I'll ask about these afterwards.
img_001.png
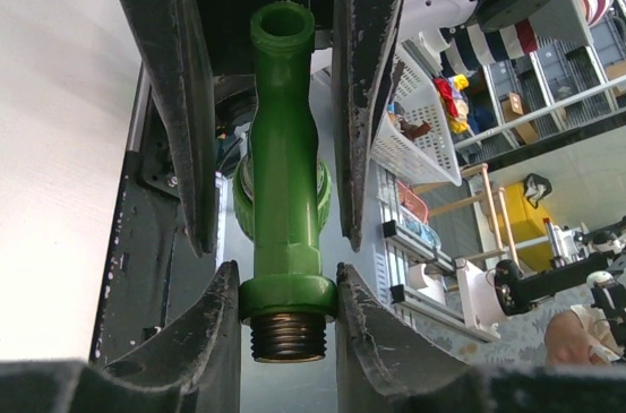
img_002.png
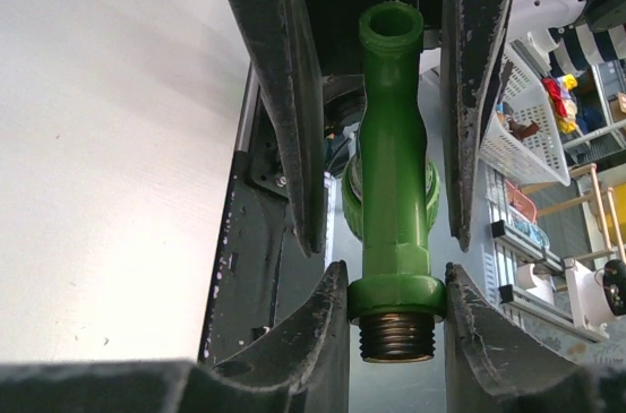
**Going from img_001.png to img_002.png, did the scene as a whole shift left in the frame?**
no

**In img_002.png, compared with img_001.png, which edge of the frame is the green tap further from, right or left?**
left

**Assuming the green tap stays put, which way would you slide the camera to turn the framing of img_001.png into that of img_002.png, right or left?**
left

